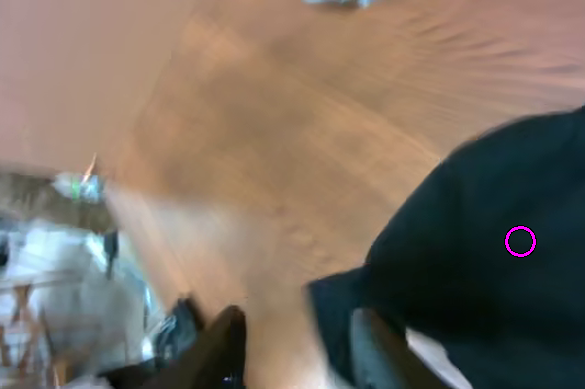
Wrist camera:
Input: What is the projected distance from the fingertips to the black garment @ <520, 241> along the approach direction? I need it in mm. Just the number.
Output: 185
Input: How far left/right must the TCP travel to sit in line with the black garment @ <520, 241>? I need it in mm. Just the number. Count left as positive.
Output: -187
